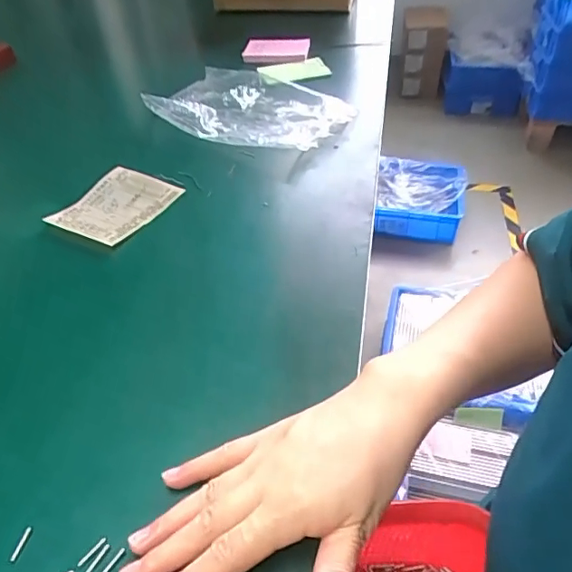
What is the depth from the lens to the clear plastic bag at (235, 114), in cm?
65.3
